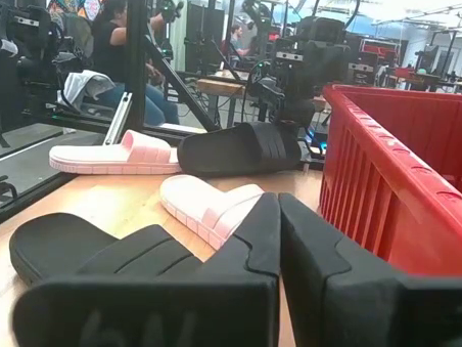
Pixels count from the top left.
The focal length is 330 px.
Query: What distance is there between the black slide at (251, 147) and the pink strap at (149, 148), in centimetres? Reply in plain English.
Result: Around 19.2cm.
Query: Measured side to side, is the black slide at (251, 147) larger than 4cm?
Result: yes
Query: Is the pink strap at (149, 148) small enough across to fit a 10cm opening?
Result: yes
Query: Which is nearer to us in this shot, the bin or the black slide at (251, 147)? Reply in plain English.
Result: The closer one is the bin.
